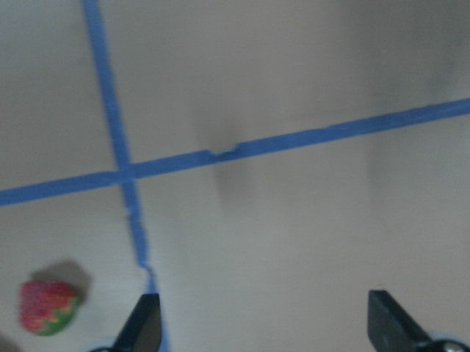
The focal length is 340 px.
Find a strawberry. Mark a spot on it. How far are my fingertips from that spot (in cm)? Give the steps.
Where the fingertips would meet: pixel (261, 299), depth ≈ 16.0 cm
Strawberry: pixel (49, 302), depth ≈ 19.9 cm
Ahead = object depth − fingertip depth = 19.9 − 16.0 = 3.9 cm
Right of the fingertips ≈ -12.1 cm
Down from the fingertips ≈ 1.6 cm
Straight-line distance = √(ahead² + right² + down²) = √(3.9² + (-12.1)² + 1.6²) = 12.8 cm
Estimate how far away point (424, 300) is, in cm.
23.4
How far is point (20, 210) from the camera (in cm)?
21.4
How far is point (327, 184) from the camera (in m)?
0.219
